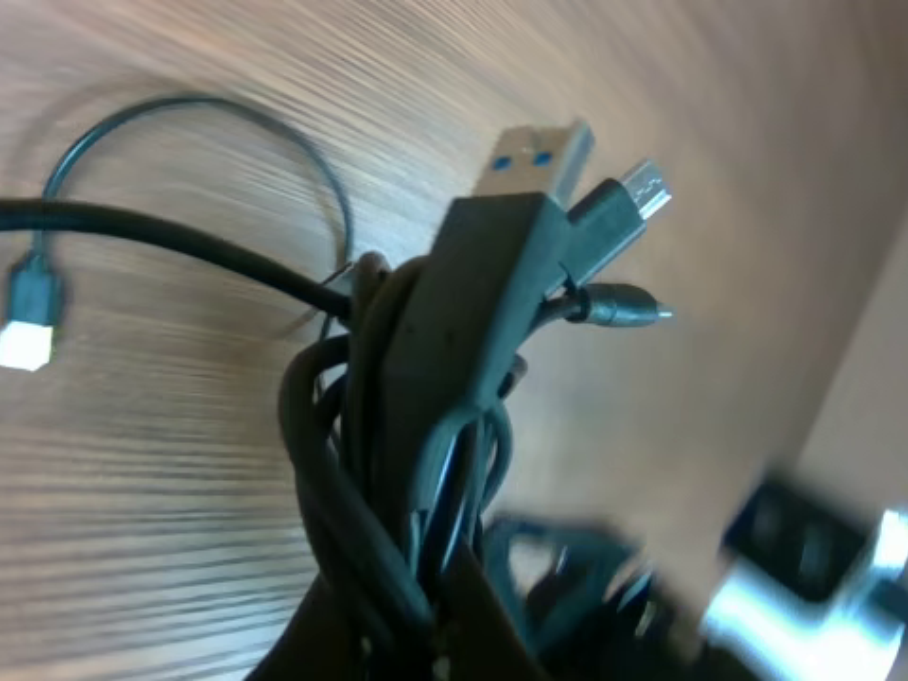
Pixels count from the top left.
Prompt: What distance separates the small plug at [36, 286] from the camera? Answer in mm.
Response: I'd say 185 mm.

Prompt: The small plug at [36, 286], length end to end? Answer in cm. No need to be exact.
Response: It's 4 cm long.

